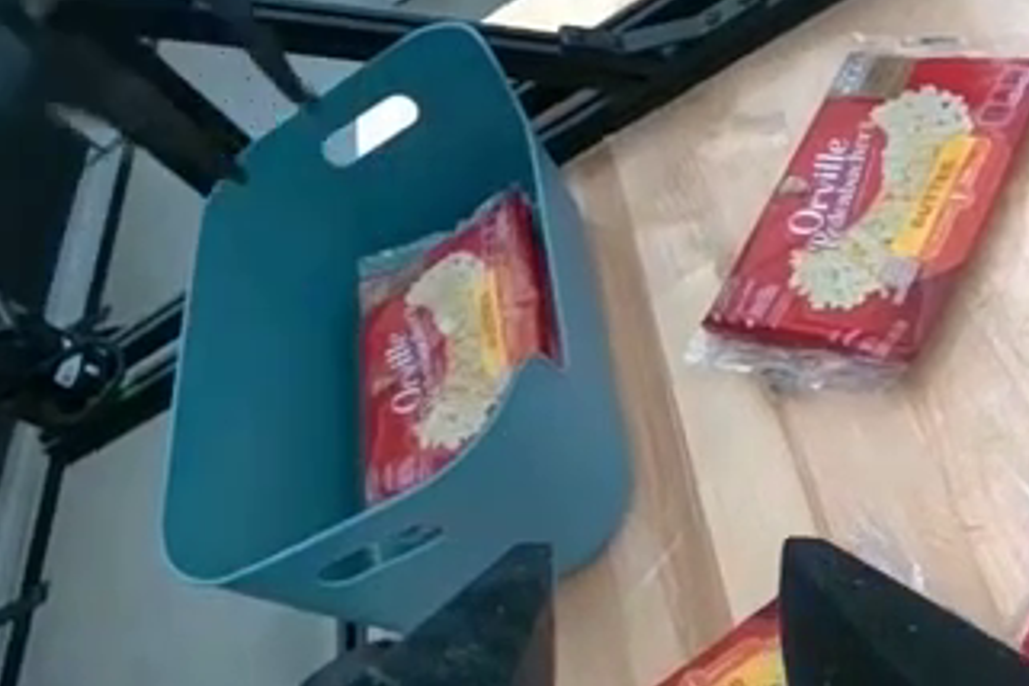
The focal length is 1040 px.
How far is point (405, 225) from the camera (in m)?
0.591
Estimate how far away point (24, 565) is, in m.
2.340
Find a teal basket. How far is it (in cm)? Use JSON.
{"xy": [261, 447], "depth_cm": 50.3}
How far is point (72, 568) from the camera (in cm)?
224.7
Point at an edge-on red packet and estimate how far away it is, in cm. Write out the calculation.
Pixel: (867, 235)
Opposite edges: (787, 384), (961, 55)
Size in the image = √((961 − 787)² + (384 − 55)²) = 372 px
True size ≈ 16.8 cm
Depth = focal length × true size / size in the image = 1040 × 16.8 / 372 = 47.0 cm
